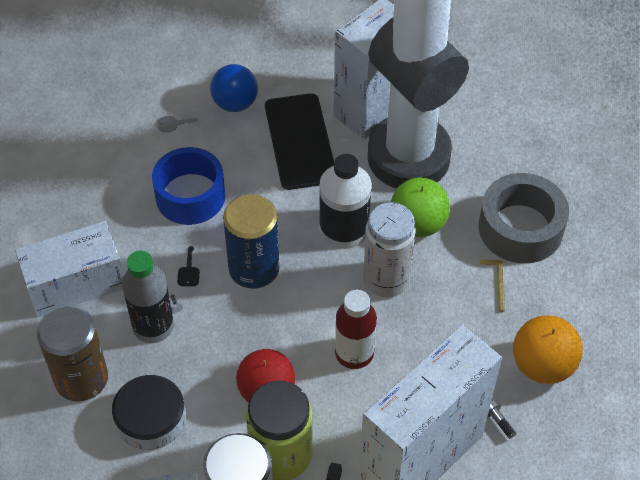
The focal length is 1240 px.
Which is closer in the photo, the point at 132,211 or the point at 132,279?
the point at 132,279

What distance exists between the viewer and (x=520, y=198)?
1.66 metres

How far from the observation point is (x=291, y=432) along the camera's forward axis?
53.03 inches

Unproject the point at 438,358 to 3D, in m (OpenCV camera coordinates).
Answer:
(0.126, 0.126, 1.315)

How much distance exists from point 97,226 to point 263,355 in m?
0.28

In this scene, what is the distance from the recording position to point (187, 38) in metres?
1.84

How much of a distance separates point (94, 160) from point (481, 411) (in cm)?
65.8

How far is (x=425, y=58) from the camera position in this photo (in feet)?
4.92

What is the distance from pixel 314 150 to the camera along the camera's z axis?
1711 mm

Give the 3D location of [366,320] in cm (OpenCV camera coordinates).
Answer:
(5.4, 9.4, 145.2)

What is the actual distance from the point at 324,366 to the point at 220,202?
0.28m

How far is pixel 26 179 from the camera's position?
1692 mm

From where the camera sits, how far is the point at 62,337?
1410 millimetres

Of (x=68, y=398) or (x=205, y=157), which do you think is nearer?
(x=68, y=398)

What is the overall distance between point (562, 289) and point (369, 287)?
0.817 feet

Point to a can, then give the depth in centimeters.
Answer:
(149,412), 145.3 centimeters

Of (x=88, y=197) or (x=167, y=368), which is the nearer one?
(x=167, y=368)

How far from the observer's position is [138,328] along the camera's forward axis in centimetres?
152.3
